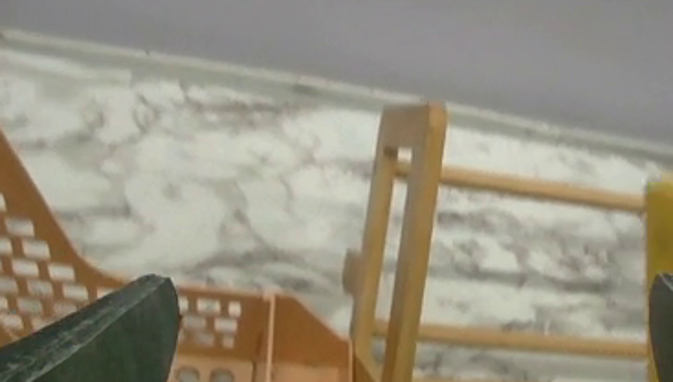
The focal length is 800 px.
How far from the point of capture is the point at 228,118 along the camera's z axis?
755 mm

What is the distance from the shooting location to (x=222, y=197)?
69.1 cm

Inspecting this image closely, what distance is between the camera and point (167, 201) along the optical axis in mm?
678

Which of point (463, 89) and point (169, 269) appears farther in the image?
point (463, 89)

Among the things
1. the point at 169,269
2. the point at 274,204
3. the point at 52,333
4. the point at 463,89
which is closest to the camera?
the point at 52,333

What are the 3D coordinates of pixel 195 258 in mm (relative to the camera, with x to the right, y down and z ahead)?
(-108, 53, 646)

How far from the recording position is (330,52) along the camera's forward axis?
2.614 feet

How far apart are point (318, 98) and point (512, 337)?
1.055 feet

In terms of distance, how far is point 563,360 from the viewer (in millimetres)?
646

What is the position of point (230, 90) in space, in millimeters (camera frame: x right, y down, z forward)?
(-98, -96, 780)

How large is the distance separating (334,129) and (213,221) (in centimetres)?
16.4

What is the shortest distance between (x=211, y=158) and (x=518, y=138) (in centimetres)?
31.8

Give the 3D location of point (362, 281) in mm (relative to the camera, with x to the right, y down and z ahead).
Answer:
(20, 65, 575)

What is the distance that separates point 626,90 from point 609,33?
8.3cm

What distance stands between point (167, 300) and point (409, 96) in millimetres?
703

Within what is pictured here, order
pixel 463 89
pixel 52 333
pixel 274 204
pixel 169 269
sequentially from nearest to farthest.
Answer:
1. pixel 52 333
2. pixel 169 269
3. pixel 274 204
4. pixel 463 89

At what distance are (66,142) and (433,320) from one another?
34.0 cm

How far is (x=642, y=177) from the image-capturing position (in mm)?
823

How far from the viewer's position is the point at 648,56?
2.579 ft

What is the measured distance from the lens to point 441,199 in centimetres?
74.2

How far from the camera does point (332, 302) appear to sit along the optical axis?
2.109 ft

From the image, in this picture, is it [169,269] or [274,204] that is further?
[274,204]
